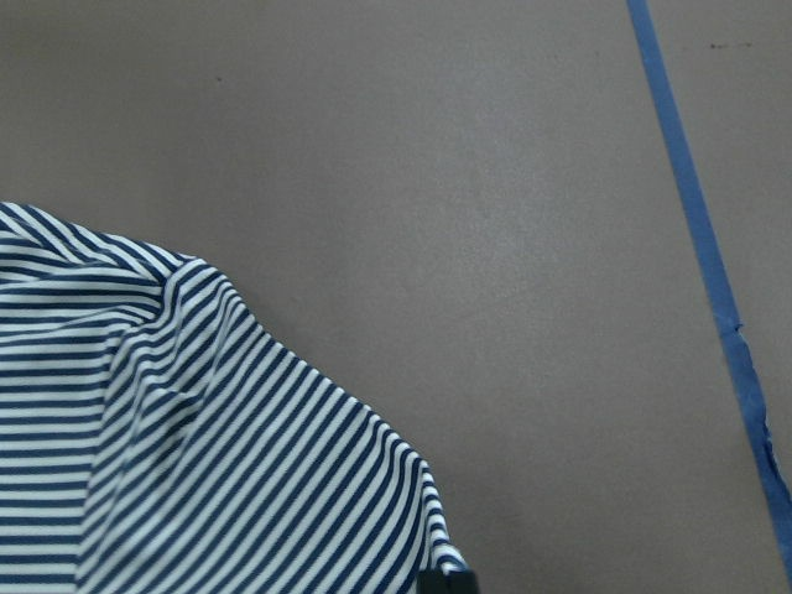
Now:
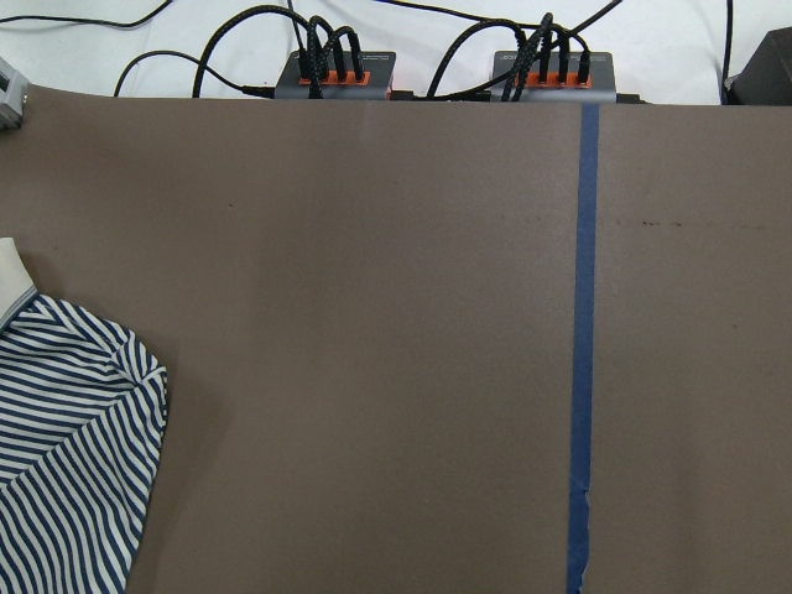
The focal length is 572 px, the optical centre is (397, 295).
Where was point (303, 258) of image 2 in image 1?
[325, 124]
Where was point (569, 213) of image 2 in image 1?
[629, 45]
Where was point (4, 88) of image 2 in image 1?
out of view
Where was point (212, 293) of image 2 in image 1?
[211, 178]
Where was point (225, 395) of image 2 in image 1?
[251, 292]
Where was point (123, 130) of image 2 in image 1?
[62, 15]
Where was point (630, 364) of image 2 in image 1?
[743, 185]
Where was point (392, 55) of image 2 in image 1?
out of view
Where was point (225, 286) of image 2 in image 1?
[228, 167]
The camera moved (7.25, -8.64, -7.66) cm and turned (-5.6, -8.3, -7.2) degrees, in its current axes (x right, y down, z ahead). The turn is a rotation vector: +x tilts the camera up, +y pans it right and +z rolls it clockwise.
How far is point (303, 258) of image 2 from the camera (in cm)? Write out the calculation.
In image 1: (325, 124)
Lens distortion: small
Corrected for the turn = (325, 124) rotated by (5.6, 8.3, 7.2) degrees = (433, 59)
Disparity in y = 59 - 258 = -199 px
Pixels from centre = 59 - 295 = -236 px
Depth = (focal length * move down - pixels from centre * move ahead) / disparity = (572 * (-8.64) - (-236) * (-7.66)) / (-199) = (-4942.08 - 1807.76) / (-199) = -6749.84 / (-199) = 33.9 cm
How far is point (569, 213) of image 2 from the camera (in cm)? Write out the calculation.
In image 1: (629, 45)
Lens distortion: small
Corrected for the turn = (629, 45) rotated by (5.6, 8.3, 7.2) degrees = (785, -7)
Disparity in y = -7 - 213 = -220 px
Pixels from centre = -7 - 295 = -302 px
Depth = (focal length * move down - pixels from centre * move ahead) / disparity = (572 * (-8.64) - (-302) * (-7.66)) / (-220) = (-4942.08 - 2313.32) / (-220) = -7255.4 / (-220) = 33.0 cm
